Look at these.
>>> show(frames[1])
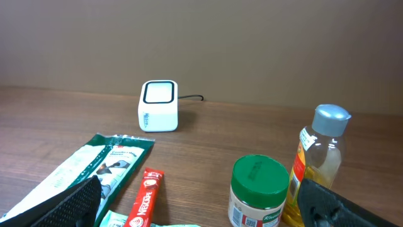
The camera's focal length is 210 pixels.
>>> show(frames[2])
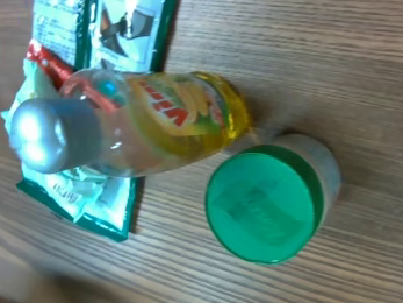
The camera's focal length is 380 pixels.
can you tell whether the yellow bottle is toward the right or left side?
left

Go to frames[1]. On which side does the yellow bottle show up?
right

